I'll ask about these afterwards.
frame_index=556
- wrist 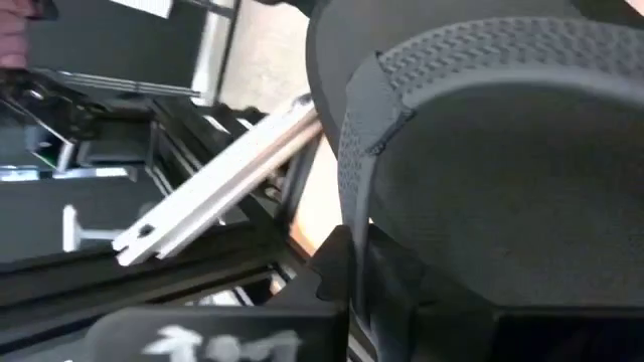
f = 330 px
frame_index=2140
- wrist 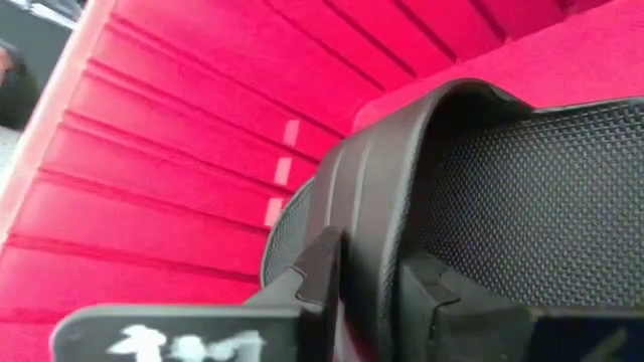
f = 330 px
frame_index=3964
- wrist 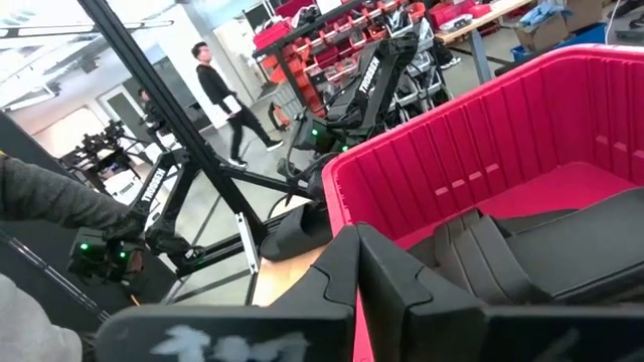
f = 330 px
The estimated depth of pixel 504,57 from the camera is 3.192 m.
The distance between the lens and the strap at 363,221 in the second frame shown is 0.092 m.
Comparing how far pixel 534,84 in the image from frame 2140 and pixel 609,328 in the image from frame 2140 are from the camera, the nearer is pixel 609,328 in the image from frame 2140.
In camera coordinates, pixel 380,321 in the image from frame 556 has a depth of 0.079 m.
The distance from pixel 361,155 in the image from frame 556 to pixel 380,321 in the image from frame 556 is 0.044 m.
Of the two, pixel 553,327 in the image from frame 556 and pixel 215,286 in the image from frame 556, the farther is pixel 215,286 in the image from frame 556.
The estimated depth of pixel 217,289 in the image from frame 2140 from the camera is 0.203 m.
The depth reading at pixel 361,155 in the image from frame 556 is 0.093 m.
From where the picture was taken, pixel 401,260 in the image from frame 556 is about 0.075 m away.
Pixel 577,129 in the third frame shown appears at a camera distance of 0.528 m.
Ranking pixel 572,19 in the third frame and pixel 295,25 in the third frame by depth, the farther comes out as pixel 572,19 in the third frame.
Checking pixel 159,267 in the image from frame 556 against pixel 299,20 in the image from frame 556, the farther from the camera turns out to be pixel 299,20 in the image from frame 556.
